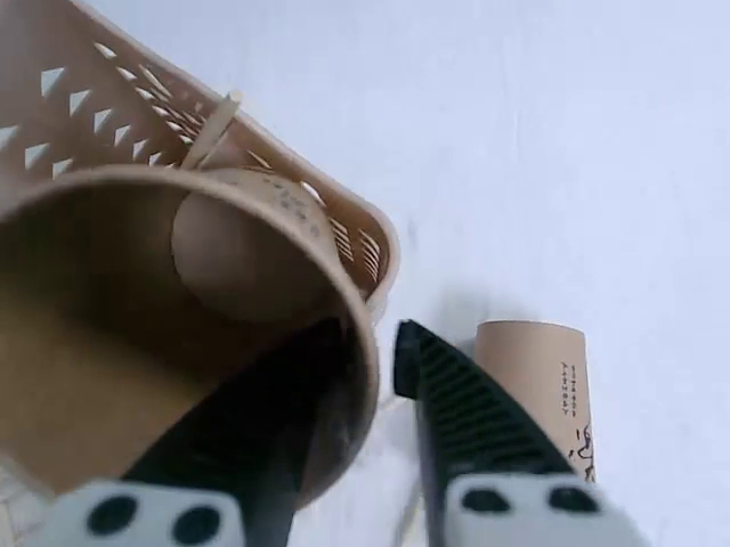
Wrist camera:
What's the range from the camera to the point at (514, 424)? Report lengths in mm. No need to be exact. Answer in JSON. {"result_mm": 97}
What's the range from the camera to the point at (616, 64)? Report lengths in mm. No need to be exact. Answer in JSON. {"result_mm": 322}
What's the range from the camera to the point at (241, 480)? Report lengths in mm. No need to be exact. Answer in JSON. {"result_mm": 83}
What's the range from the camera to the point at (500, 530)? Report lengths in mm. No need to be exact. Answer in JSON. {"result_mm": 72}
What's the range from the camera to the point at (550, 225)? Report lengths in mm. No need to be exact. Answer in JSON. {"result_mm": 307}
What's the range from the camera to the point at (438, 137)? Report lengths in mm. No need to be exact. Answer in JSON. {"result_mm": 319}
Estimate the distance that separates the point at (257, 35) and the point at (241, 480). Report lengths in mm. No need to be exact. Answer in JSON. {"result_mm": 319}
